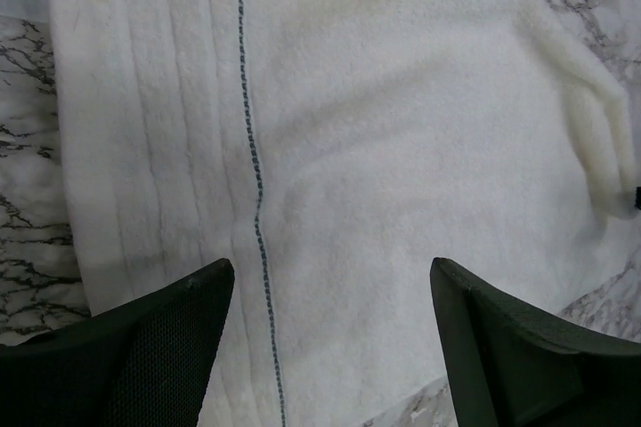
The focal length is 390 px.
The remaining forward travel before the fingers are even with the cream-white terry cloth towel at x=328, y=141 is 3.0in.
